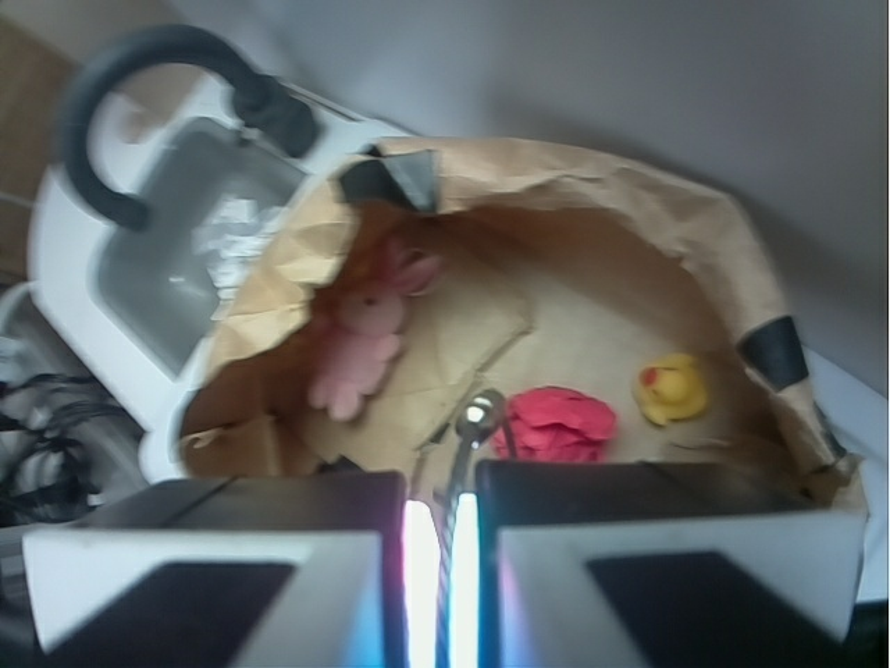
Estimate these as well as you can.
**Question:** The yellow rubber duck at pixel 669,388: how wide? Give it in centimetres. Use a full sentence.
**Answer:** For the yellow rubber duck at pixel 669,388, the width is 3.0cm.

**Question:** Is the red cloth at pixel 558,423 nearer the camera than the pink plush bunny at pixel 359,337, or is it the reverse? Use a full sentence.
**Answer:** Depth-wise, of the red cloth at pixel 558,423 and the pink plush bunny at pixel 359,337, the nearer is the red cloth.

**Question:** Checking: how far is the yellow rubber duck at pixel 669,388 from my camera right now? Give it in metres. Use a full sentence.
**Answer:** The yellow rubber duck at pixel 669,388 lies at roughly 0.202m from the camera.

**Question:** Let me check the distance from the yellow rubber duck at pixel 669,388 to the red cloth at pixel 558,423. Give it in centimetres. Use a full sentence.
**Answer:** The estimated distance from the red cloth at pixel 558,423 to the yellow rubber duck at pixel 669,388 is 5.3cm.

